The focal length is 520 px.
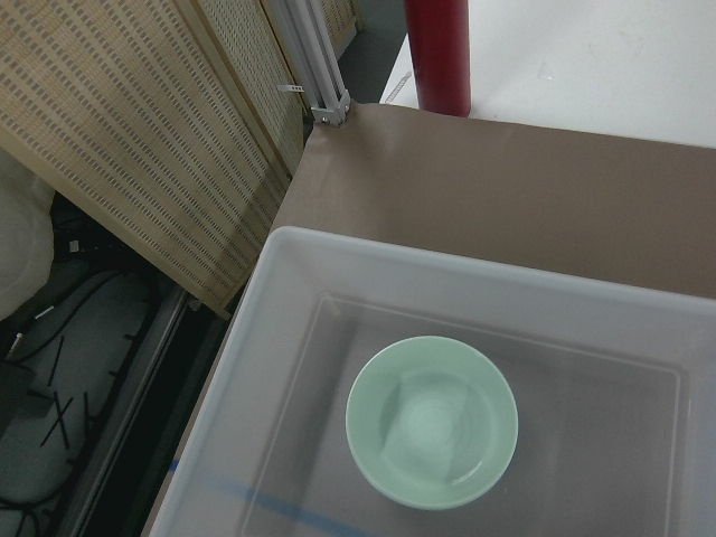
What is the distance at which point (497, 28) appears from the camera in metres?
0.695

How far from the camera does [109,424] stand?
49.17 inches

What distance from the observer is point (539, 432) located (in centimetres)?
38.4

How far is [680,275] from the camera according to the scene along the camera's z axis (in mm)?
410

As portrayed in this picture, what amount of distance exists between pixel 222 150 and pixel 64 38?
427mm

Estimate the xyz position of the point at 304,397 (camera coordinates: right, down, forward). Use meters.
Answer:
(-0.045, 0.105, 0.434)

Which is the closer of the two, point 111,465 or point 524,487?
point 524,487

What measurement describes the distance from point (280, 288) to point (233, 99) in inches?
32.99

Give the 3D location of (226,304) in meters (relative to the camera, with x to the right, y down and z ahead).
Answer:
(-0.354, 0.089, 1.394)

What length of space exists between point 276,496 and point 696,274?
1.221 ft

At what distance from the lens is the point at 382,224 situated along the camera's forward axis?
49.0 centimetres

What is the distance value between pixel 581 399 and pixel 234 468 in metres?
0.263

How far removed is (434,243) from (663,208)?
193mm

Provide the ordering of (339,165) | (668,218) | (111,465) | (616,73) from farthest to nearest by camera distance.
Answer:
(111,465) → (616,73) → (339,165) → (668,218)

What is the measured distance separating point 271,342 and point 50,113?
61.1cm

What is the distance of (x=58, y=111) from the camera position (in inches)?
30.83

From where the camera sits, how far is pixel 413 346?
0.390 metres

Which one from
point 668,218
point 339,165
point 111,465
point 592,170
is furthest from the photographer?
point 111,465

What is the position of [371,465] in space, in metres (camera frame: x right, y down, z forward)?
(0.010, 0.142, 0.380)

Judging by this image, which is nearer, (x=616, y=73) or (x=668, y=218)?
(x=668, y=218)

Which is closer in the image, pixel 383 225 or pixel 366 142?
pixel 383 225

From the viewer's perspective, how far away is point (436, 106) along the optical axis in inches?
23.85

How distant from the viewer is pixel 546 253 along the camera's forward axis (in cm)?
44.3
